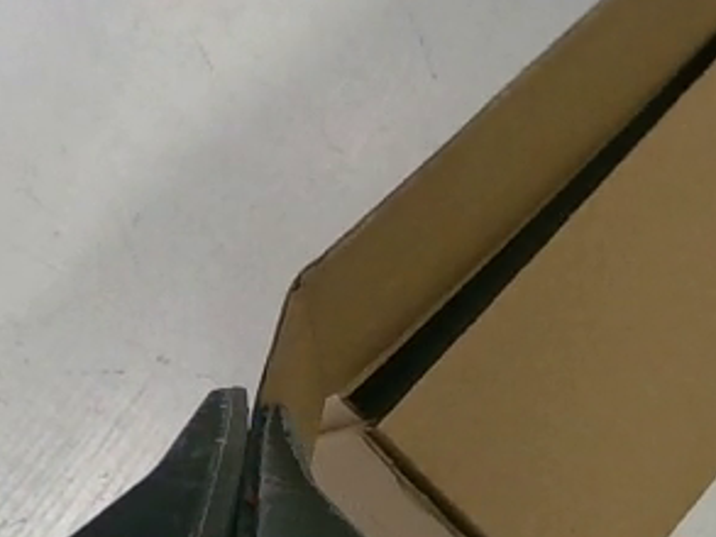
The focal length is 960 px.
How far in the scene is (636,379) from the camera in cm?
22.1

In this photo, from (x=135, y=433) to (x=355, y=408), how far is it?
0.18m

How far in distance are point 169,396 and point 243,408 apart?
241 millimetres

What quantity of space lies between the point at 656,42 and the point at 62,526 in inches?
10.19

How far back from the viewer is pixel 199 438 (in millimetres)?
121

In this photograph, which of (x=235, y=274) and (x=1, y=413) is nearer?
(x=1, y=413)

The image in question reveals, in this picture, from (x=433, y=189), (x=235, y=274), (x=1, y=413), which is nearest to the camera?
(x=433, y=189)

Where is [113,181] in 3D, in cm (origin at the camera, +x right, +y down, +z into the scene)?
(-10.1, -3.6, 39.0)

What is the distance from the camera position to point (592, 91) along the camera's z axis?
0.23m

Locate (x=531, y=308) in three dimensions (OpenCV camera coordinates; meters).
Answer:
(0.038, 0.009, 0.218)

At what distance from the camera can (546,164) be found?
0.22 metres

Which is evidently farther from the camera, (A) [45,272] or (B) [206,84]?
(B) [206,84]

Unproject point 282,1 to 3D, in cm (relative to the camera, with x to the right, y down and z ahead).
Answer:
(-3.4, -11.9, 43.1)

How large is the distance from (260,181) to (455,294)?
0.660ft

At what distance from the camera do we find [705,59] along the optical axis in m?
0.25

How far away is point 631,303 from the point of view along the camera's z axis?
8.85 inches

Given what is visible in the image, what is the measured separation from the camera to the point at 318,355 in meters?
0.19

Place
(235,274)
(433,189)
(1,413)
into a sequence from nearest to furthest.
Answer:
1. (433,189)
2. (1,413)
3. (235,274)

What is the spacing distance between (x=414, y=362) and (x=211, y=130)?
0.22 meters

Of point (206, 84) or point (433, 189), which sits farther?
point (206, 84)

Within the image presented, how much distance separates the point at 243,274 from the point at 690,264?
201 mm

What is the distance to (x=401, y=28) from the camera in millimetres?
439

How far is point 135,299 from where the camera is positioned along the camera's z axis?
1.240ft
